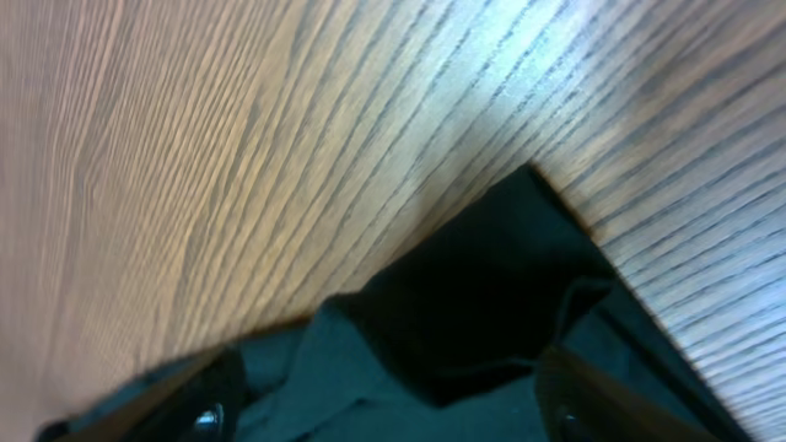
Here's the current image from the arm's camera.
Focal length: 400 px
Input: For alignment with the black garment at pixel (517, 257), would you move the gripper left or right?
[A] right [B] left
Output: [A]
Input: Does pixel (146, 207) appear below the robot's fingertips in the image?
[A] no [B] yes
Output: [A]
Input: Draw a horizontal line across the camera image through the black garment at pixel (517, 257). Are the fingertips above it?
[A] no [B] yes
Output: [A]
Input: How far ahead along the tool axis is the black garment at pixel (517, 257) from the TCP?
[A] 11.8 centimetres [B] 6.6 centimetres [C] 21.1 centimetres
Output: [B]
